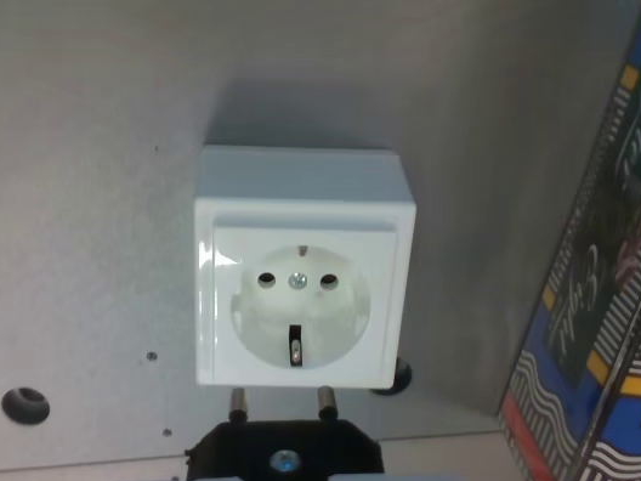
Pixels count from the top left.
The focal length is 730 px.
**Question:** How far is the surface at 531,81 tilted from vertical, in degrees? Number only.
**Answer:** 90

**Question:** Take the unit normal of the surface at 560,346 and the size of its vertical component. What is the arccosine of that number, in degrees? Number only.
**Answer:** 90

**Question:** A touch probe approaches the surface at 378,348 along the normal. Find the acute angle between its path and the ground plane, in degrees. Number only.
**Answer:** 85

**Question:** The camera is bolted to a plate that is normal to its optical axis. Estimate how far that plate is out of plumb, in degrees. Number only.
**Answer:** 67

